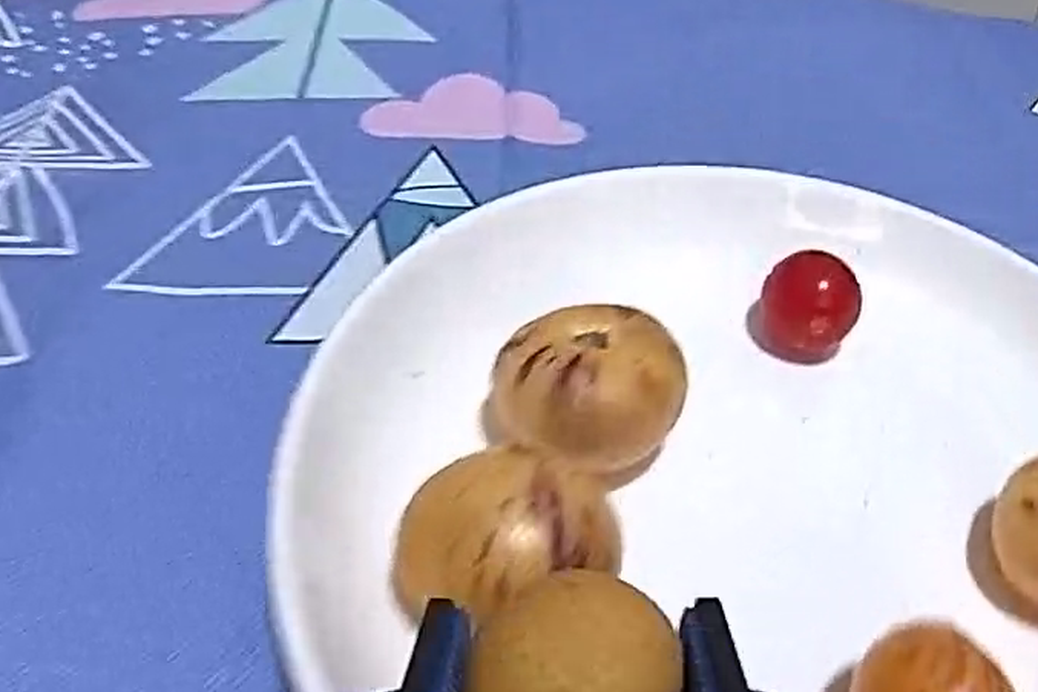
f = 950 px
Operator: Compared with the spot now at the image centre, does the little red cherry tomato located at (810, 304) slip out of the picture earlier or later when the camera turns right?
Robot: Later
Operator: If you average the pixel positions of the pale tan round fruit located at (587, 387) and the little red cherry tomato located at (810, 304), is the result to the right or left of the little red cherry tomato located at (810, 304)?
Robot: Left
